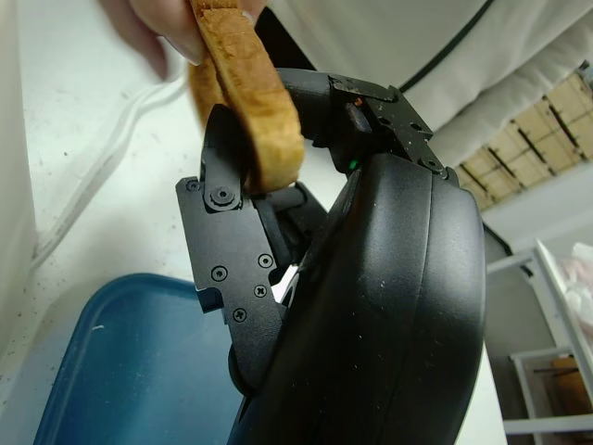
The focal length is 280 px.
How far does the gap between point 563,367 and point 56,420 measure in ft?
10.253

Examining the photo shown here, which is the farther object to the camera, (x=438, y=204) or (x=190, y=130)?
(x=190, y=130)

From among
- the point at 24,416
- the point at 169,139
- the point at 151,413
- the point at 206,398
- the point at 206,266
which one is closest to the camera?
the point at 206,266

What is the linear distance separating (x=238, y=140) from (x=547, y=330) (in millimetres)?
3986

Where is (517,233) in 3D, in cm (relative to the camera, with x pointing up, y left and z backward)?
(-18.2, -274.8, -328.2)

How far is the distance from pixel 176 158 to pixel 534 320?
12.146 ft

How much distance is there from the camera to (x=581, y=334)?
96.3cm

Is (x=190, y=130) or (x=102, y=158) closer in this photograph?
(x=102, y=158)

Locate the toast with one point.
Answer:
(247, 97)

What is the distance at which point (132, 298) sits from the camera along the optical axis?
191 millimetres

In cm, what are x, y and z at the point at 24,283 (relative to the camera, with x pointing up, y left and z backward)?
(-3.7, 15.0, -15.6)

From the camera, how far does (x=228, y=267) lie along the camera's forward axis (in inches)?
2.77

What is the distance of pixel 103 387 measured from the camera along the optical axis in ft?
0.523

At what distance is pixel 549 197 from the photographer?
2859mm

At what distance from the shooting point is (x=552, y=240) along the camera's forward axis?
305.3 centimetres

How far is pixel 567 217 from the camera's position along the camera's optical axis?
2.834 metres

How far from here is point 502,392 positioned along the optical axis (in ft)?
5.962

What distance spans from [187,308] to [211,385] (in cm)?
5.6
